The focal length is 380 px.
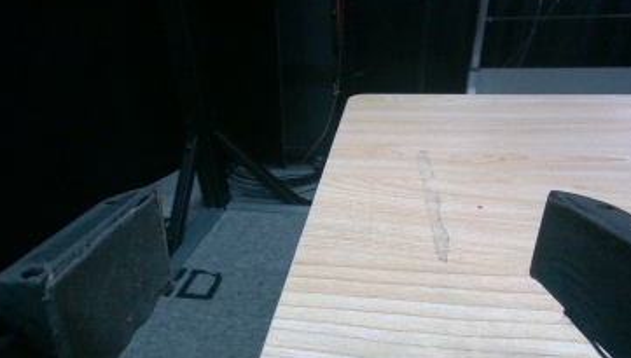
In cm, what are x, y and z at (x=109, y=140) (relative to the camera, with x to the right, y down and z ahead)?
(-56.8, -10.6, 104.3)

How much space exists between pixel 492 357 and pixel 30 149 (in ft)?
3.248

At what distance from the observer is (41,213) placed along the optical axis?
865 mm

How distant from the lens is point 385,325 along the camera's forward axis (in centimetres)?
16.6

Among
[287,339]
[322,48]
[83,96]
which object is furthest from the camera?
[322,48]

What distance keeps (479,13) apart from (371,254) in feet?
4.729

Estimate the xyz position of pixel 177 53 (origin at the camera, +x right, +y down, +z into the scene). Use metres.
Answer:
(-0.371, -0.338, 1.027)

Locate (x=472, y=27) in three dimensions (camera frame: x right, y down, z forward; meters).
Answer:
(0.578, -0.558, 1.403)

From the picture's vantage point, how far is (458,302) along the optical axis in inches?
6.90

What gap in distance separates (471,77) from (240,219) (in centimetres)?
103.2

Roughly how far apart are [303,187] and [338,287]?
124.9cm

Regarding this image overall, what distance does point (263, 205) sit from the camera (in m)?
1.368

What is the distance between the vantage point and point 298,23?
1337 millimetres

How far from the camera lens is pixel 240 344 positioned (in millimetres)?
860

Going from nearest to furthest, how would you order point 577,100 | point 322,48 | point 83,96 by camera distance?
point 577,100 < point 83,96 < point 322,48

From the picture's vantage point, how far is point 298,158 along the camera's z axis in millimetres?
1537

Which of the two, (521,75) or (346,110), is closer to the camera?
(346,110)

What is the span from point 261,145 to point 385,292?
1.329 m

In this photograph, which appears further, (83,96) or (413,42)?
(413,42)

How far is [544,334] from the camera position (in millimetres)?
156

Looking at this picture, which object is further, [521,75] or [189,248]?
[521,75]

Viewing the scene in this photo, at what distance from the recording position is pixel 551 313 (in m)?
0.166

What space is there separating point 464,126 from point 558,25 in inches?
53.59
